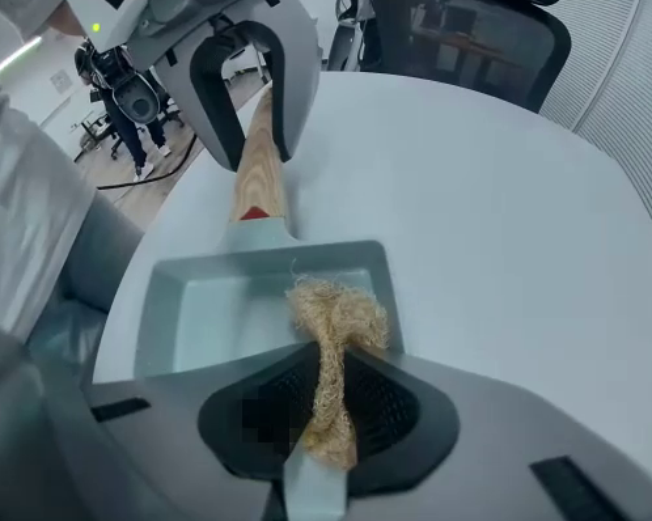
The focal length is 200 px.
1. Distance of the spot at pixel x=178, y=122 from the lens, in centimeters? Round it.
Depth: 166 cm.
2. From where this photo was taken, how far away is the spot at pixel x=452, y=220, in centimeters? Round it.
That's 15 cm.
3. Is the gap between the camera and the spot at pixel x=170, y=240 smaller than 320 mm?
yes
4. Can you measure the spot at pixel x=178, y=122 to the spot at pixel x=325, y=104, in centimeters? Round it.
Close to 255 cm.
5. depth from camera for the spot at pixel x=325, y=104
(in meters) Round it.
0.24 m, roughly.
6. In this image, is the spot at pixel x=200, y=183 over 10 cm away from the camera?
yes
